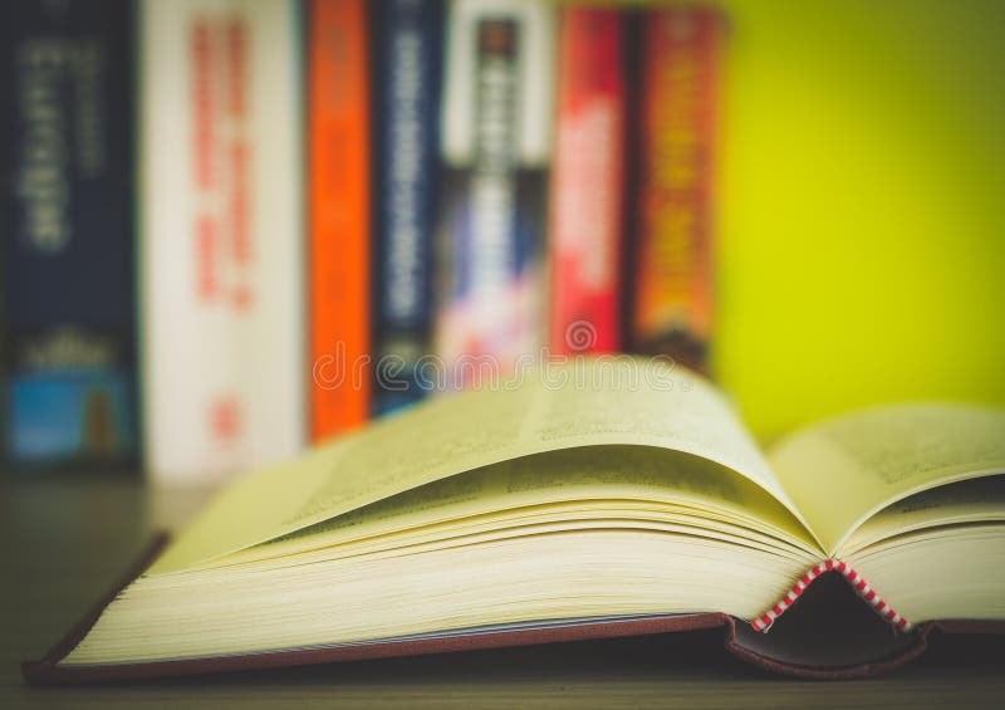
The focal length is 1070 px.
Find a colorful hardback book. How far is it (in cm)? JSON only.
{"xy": [675, 182], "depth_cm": 45.8}
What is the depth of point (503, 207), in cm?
45.8
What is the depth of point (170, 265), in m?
0.447
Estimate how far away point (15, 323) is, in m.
0.449
